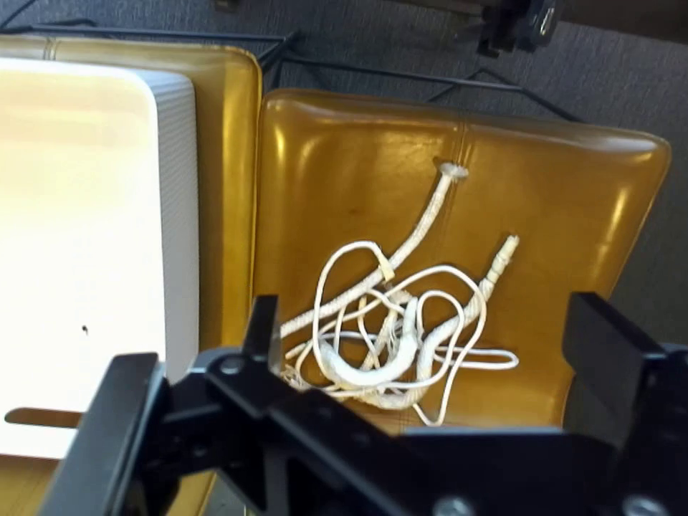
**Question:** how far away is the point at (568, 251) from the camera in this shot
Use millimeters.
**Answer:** 633 mm

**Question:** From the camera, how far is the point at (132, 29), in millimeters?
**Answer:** 1202 mm

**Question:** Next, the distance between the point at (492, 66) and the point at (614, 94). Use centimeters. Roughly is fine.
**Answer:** 32 cm

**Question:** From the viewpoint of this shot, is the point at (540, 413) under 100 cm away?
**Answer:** yes

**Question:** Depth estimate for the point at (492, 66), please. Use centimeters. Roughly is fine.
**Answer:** 129 cm

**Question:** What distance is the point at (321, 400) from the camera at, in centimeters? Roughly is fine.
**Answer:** 10 cm

